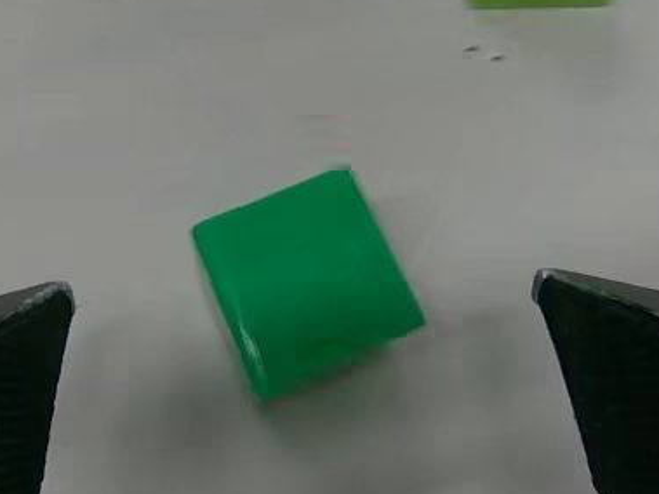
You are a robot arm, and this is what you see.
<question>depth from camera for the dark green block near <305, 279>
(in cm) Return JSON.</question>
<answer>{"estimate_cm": 11.0}</answer>
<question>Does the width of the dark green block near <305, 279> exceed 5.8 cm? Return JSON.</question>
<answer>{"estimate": false}</answer>
